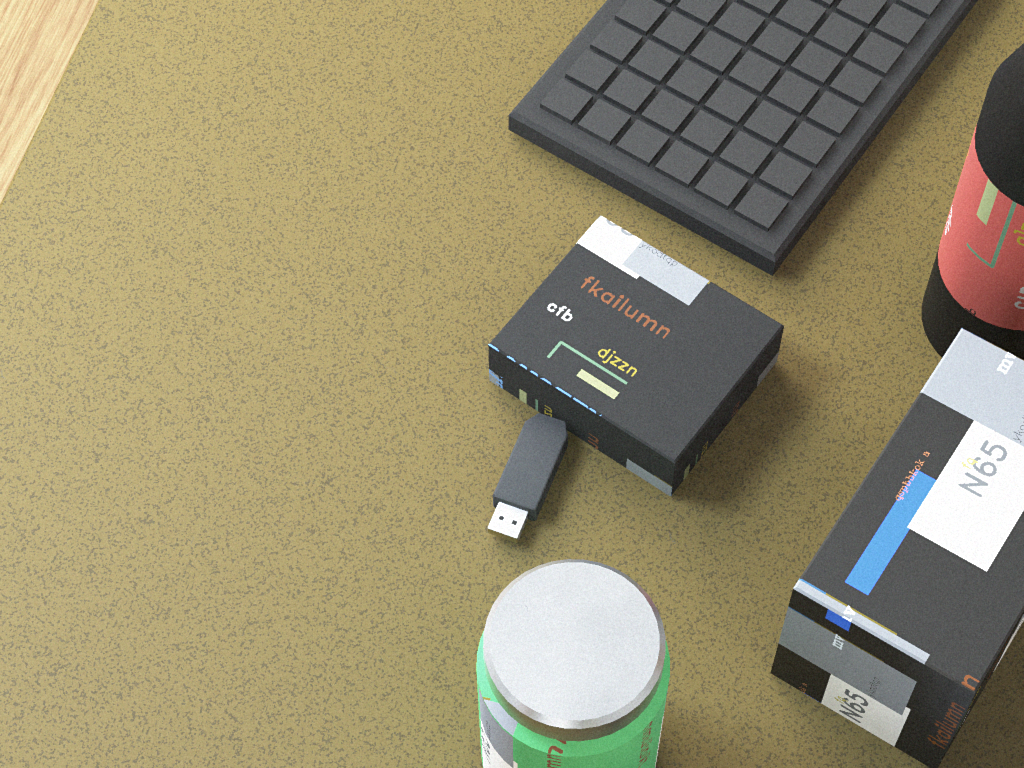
(1) Figure out whether the jar at pixel 572,671 or the box at pixel 635,354 is nearer the camera. Tell me briefly.
Solution: Going with the jar.
(2) Tell me how far into the scene the plug at pixel 528,475 sits, measured from the camera. Tell me briefly.
Solution: It's 78.8 centimeters away.
(3) Between the plug at pixel 528,475 and the spot at pixel 462,195, how far is it? Tell me briefly.
Solution: Roughly 13.9 centimeters.
(4) What distance separates the jar at pixel 572,671 from the box at pixel 635,354? Tell me briefly.
Solution: Close to 18.1 centimeters.
(5) Estimate the camera's range to the spot at pixel 682,53. Tell me briefly.
Solution: 88.2 centimeters or so.
